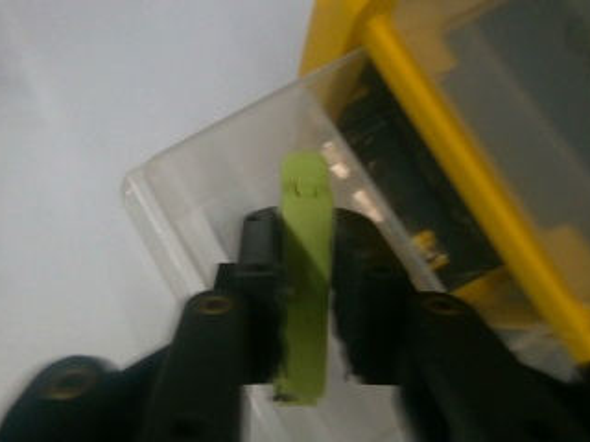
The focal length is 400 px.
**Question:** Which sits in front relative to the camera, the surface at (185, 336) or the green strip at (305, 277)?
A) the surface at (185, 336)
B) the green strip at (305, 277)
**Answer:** A

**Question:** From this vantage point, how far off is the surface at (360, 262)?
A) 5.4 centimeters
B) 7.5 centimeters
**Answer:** B

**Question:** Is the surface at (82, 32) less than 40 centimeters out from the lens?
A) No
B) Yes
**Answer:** B

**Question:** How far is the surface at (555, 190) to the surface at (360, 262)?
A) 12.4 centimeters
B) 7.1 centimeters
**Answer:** B

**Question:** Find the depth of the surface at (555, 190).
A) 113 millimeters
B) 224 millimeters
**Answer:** A

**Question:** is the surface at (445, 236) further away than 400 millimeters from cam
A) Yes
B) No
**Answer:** B

